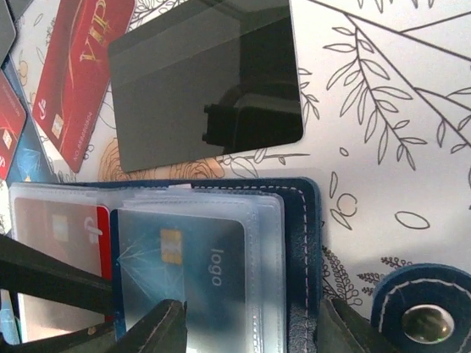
Reading the image line by line, starting at the top like a page of text, which of the blue VIP credit card located at (179,252) or the glossy black card located at (203,66) comes earlier?
Answer: the glossy black card
Scanning this photo from top to bottom, which of the blue VIP credit card located at (179,252) or the glossy black card located at (203,66) do you reach last?
Answer: the blue VIP credit card
